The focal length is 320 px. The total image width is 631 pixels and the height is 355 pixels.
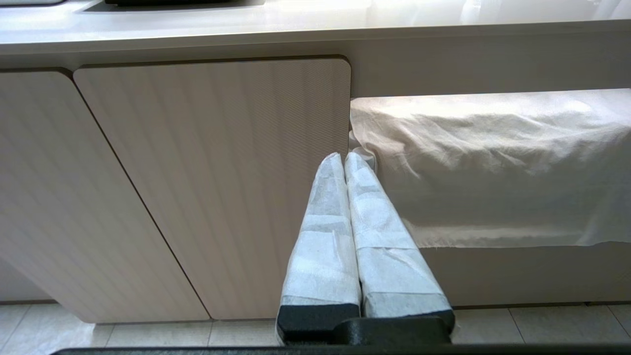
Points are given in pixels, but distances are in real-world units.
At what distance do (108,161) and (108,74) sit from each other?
0.585 ft

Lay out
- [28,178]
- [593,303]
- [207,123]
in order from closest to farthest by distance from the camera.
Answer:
[207,123]
[28,178]
[593,303]

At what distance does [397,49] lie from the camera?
45.9cm

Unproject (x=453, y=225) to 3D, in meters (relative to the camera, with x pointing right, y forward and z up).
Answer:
(0.339, 0.797, -0.109)

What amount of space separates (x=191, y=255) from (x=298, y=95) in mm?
507

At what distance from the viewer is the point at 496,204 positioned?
78.4cm

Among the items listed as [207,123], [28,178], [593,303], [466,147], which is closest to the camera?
[207,123]

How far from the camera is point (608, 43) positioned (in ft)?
1.50

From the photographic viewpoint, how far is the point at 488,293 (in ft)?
3.21

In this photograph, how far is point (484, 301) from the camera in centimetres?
101.7

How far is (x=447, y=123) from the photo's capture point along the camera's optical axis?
0.78 metres

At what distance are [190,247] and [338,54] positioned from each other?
1.831 ft

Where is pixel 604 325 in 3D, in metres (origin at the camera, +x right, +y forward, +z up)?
(0.912, 1.015, -0.459)

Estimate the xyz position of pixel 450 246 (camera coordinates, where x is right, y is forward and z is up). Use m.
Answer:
(0.325, 0.779, -0.159)

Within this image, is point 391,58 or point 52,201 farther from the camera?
point 52,201

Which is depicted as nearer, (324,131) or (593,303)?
(324,131)

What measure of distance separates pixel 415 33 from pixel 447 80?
0.320ft

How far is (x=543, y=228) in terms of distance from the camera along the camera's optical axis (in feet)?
2.56

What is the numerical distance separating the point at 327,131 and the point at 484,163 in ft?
1.42

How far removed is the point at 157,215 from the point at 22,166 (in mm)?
243

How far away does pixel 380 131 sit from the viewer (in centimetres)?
78.3

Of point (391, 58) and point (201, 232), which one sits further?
point (201, 232)

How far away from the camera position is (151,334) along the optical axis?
1041 millimetres
